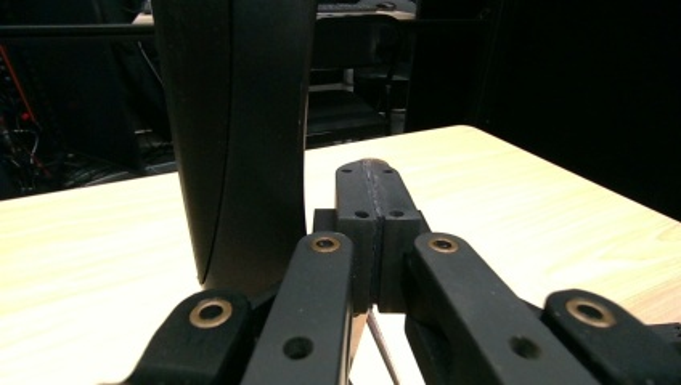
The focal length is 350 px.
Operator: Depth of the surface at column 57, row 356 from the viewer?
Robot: 23.8 centimeters
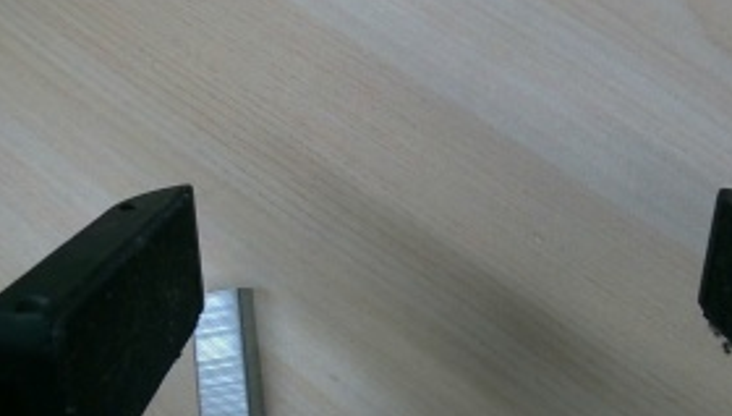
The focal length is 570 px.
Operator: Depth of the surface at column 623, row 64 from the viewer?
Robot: 14.7 centimeters
